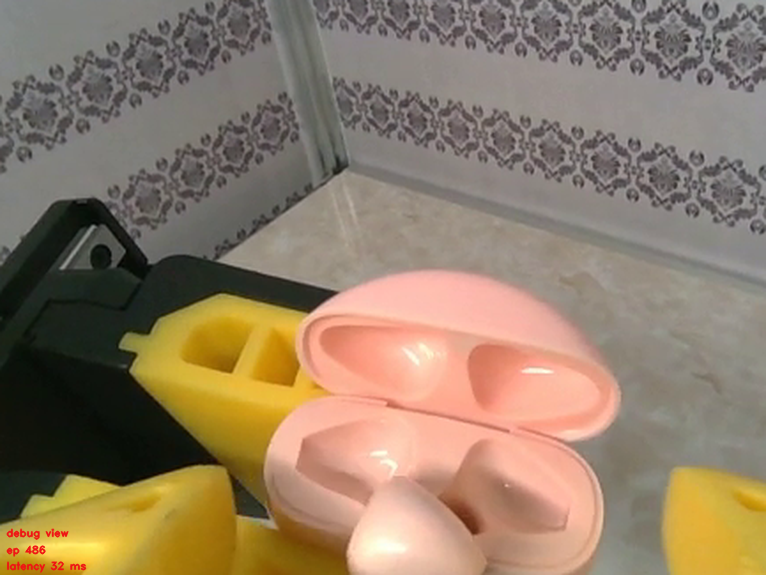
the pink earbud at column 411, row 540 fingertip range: 0.6 in.
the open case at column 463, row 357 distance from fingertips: 0.8 in.
